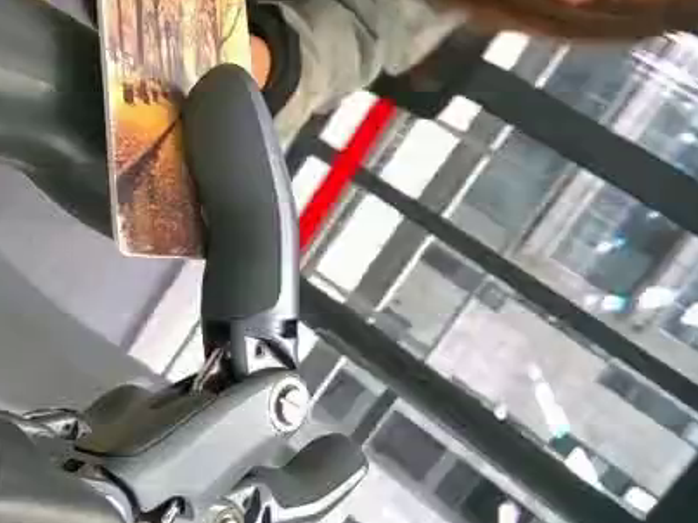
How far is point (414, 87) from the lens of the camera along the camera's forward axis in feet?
4.16

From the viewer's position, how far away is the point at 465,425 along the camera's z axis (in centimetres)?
333.0

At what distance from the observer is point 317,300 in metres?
3.56

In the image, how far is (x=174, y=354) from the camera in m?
3.72

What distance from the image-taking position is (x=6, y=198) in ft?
6.60

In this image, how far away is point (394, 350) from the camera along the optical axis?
3455mm

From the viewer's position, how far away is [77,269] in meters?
2.58
